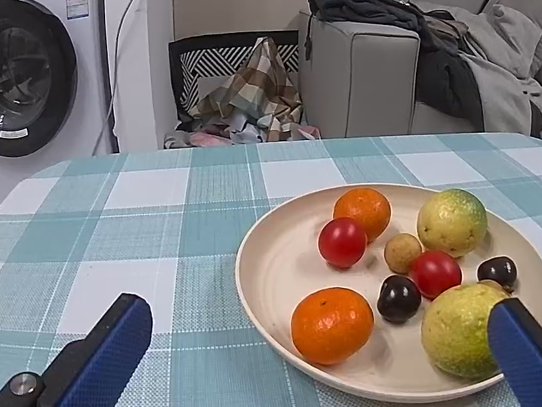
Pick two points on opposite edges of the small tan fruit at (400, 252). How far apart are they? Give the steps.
Real span: about 2.6 cm
Edge pixels: (389, 269), (413, 235)
Apparent span = sqrt((413 - 389)^2 + (269 - 235)^2) = 42 px
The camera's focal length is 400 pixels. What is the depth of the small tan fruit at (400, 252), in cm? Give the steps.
Distance from the camera = focal length * real span / apparent span = 400 * 2.6 / 42 = 24.8 cm
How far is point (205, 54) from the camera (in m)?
1.50
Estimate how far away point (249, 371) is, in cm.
19.1
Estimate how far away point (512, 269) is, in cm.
23.0
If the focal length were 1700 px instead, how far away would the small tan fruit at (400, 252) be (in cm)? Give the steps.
Distance from the camera = focal length * real span / apparent span = 1700 * 2.6 / 42 = 105.2 cm
